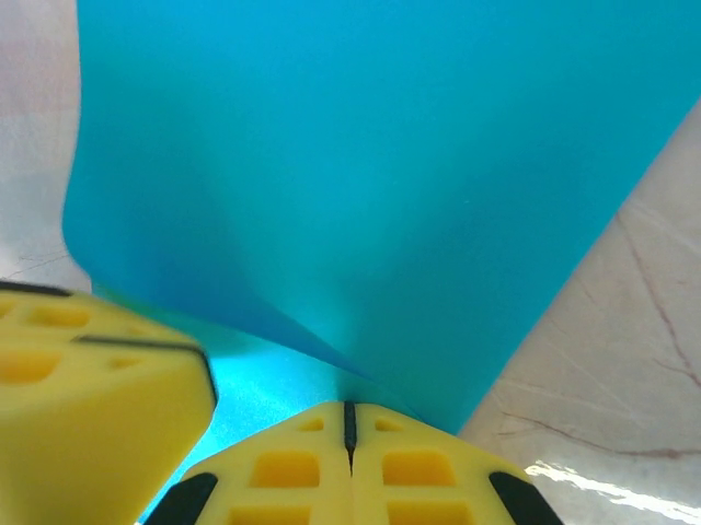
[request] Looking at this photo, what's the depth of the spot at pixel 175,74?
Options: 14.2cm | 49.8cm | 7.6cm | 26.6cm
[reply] 7.6cm
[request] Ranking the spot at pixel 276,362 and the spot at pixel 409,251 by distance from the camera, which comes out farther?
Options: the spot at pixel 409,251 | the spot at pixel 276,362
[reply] the spot at pixel 276,362
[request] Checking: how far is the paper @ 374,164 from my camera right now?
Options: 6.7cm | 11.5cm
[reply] 6.7cm
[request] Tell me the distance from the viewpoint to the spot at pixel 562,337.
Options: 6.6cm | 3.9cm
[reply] 6.6cm
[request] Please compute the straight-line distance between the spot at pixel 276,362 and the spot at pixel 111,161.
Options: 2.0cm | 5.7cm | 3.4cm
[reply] 5.7cm
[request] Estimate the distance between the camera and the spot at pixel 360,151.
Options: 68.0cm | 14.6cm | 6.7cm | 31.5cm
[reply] 6.7cm
